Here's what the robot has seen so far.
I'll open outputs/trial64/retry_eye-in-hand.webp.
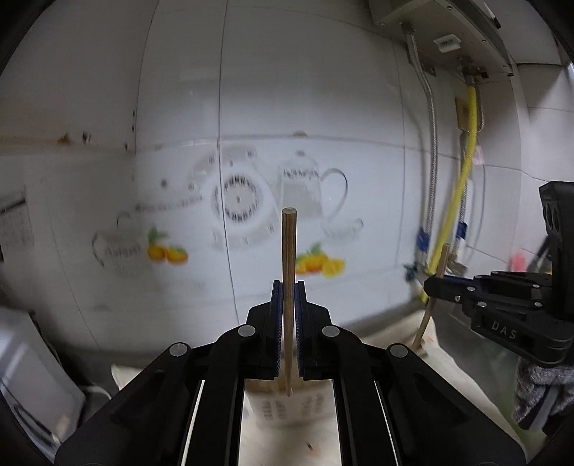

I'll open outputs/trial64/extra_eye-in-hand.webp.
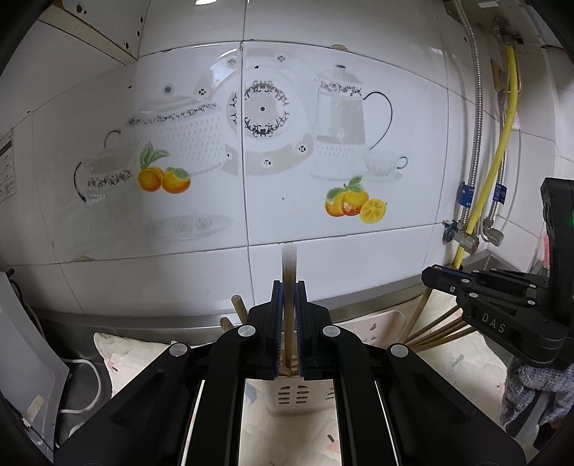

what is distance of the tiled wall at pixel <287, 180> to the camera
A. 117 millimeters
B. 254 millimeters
B.
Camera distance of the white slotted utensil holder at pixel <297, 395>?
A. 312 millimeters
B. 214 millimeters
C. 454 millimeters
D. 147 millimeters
B.
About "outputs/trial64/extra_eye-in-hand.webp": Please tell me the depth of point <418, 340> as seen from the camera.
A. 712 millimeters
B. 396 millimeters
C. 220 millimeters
C.
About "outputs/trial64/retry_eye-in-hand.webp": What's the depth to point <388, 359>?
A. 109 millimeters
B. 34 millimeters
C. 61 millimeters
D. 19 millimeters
C.
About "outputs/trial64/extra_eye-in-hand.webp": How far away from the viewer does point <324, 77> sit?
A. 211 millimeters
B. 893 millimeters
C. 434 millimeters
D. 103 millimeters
A.
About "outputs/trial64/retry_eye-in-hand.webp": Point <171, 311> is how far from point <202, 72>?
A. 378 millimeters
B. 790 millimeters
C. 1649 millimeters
A.
